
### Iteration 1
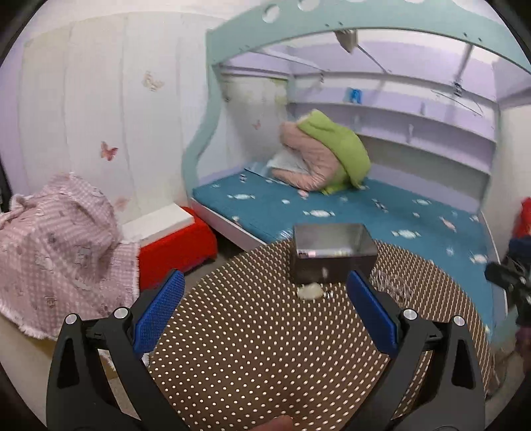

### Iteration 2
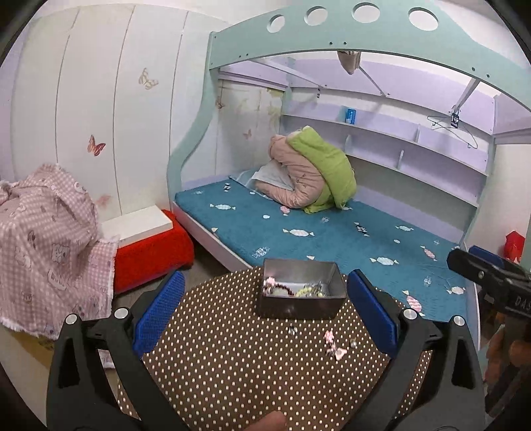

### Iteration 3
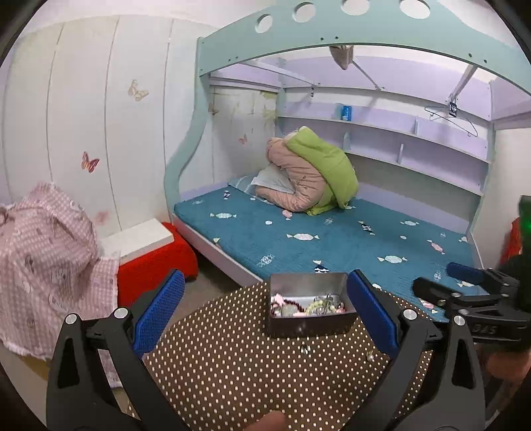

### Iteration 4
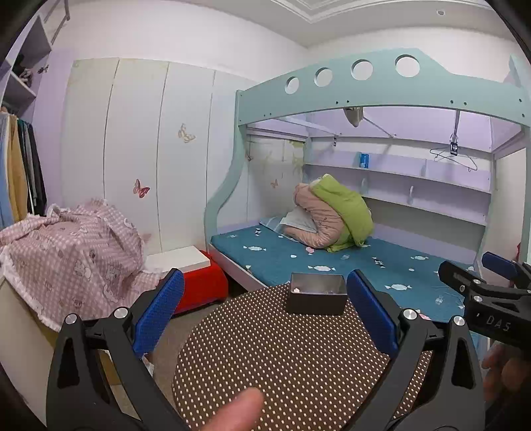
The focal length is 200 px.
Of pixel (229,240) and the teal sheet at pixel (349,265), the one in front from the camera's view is the teal sheet at pixel (349,265).
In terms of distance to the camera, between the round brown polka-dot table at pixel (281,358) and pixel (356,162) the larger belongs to pixel (356,162).
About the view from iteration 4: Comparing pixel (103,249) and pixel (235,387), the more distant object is pixel (103,249).
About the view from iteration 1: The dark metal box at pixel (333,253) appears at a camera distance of thirty centimetres.
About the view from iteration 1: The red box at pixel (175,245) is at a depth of one hundred eleven centimetres.
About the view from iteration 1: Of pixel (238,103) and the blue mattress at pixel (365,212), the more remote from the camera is pixel (238,103).
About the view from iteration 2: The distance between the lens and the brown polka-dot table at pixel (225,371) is twenty-three centimetres.
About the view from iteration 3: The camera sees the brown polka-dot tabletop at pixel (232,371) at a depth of twenty-three centimetres.
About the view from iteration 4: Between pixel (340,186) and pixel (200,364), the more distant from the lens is pixel (340,186).
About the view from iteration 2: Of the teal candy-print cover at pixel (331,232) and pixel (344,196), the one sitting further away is pixel (344,196).
